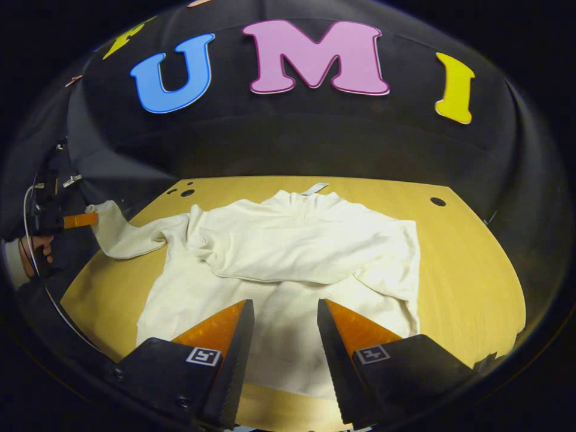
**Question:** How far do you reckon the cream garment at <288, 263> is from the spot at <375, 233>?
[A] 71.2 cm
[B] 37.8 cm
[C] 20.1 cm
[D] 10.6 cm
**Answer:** C

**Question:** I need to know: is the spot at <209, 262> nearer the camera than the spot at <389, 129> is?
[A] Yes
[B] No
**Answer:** A

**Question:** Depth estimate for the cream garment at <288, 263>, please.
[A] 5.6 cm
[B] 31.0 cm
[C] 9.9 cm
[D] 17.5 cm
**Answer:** B

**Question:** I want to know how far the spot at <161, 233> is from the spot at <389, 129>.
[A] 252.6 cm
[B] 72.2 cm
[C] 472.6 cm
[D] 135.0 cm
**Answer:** B

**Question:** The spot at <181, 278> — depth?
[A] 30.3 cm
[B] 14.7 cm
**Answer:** A

